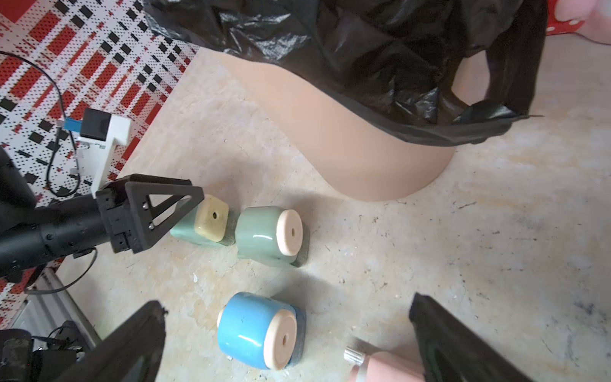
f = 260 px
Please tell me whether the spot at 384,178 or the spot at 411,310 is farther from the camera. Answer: spot at 384,178
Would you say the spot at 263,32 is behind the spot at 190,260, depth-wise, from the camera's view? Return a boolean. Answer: false
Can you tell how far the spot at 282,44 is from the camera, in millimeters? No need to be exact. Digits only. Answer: 126
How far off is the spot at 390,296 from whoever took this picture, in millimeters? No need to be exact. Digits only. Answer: 296
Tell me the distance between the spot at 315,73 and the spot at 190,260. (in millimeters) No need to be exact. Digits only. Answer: 388
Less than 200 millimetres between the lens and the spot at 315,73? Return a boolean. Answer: true
